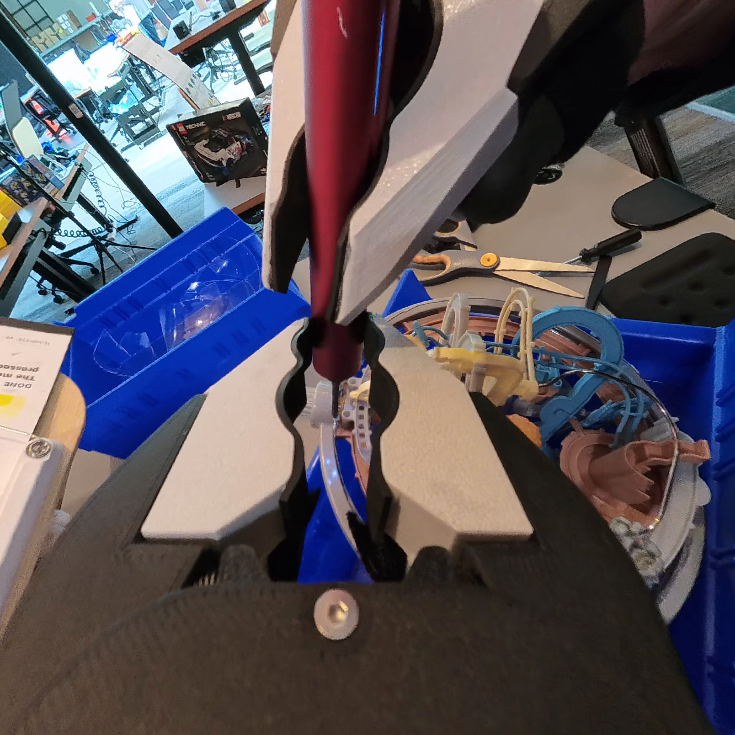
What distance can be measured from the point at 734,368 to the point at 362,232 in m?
0.256

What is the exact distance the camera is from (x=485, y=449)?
0.266 ft

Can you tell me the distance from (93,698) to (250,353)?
0.380m

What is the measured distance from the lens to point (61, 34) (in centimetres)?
427.8

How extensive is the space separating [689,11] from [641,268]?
0.259 meters

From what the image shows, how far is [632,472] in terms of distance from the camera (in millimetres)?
194

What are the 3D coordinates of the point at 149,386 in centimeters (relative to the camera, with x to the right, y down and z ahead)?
(-22.2, 1.8, 35.6)

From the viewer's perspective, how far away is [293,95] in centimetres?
9.7

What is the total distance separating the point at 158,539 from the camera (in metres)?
0.060

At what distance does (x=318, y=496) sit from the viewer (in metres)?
0.235

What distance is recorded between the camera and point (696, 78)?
0.163 metres

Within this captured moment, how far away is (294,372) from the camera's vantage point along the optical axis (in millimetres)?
100

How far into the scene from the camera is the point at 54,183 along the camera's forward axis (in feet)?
7.500

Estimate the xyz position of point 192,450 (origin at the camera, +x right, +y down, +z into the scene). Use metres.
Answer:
(-0.038, 0.018, 0.076)

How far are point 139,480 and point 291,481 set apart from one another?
1.17 inches

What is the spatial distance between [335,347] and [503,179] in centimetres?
7.1

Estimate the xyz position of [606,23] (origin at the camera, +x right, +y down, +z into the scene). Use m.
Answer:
(0.052, -0.076, 0.084)

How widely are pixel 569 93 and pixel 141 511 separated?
0.427 feet
